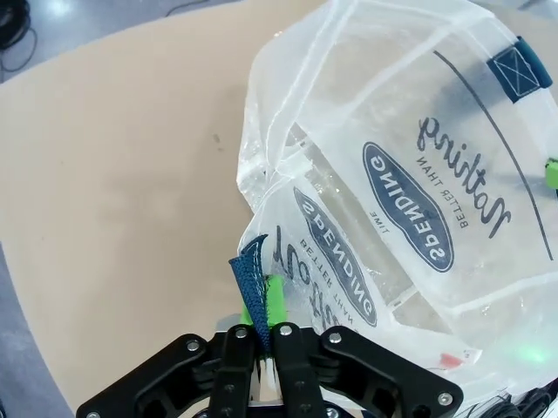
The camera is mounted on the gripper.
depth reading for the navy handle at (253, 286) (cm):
12.6
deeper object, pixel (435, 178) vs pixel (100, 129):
pixel (100, 129)
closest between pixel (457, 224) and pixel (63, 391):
pixel (457, 224)
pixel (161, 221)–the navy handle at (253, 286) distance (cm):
24.2
